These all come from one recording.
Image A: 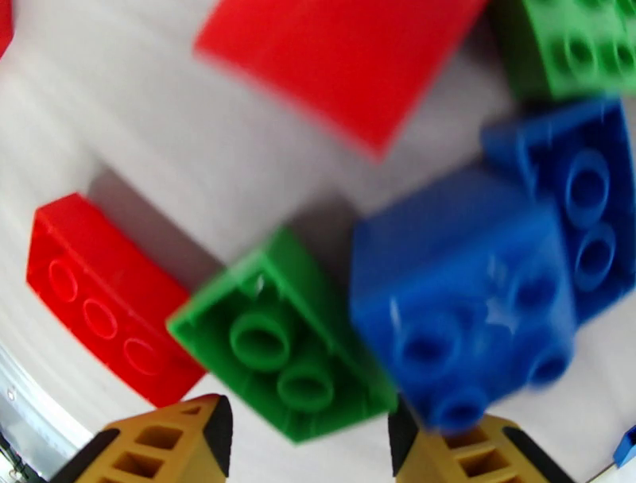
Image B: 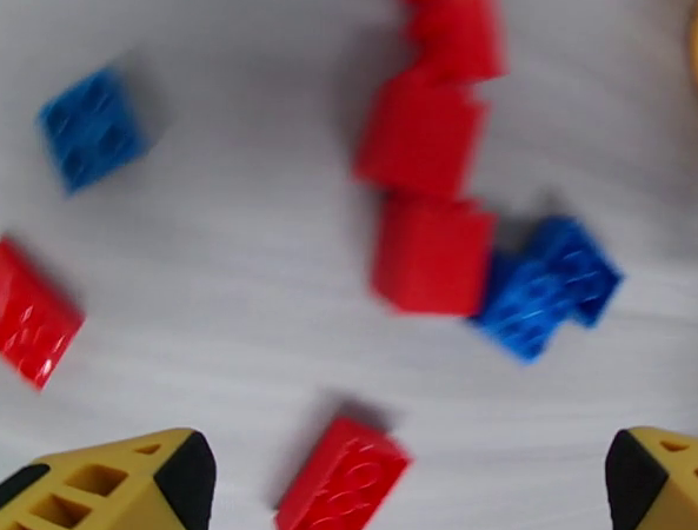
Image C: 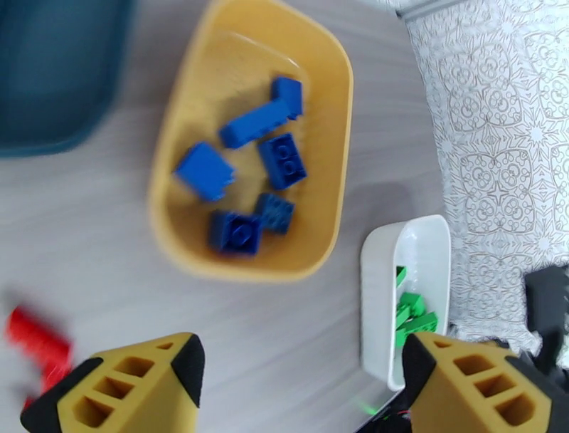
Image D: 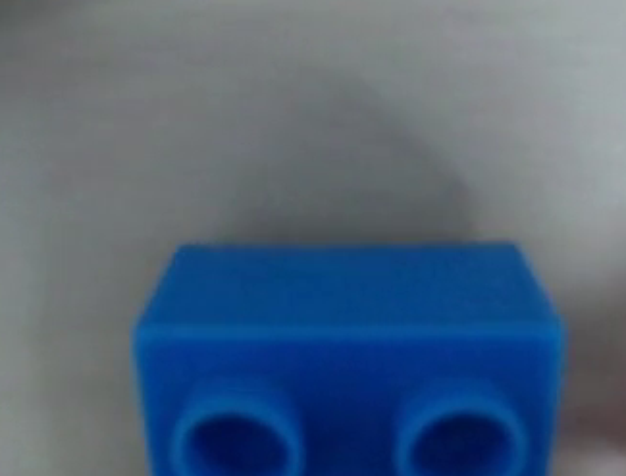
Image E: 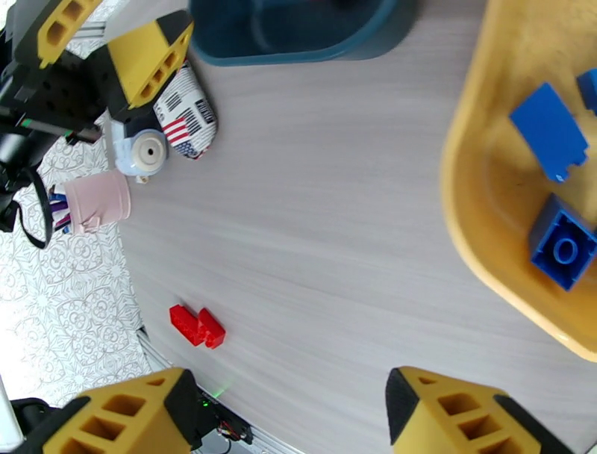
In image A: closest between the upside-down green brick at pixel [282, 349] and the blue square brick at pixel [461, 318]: The blue square brick
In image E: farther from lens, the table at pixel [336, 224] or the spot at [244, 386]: The spot at [244, 386]
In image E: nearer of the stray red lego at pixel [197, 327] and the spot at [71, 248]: The stray red lego at pixel [197, 327]
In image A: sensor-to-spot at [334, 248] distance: 81 mm
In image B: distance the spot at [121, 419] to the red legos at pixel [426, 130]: 162 mm
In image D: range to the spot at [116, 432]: 83 mm
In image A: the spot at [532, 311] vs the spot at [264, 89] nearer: The spot at [532, 311]
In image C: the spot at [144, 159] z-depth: 229 mm
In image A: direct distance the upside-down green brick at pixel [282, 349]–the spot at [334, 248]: 27 mm
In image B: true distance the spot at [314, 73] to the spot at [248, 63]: 26 mm
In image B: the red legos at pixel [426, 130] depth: 160 mm
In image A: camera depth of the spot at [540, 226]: 34 mm
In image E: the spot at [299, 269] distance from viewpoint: 277 mm
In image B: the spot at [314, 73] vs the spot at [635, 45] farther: The spot at [635, 45]
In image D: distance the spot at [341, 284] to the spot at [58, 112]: 32 mm
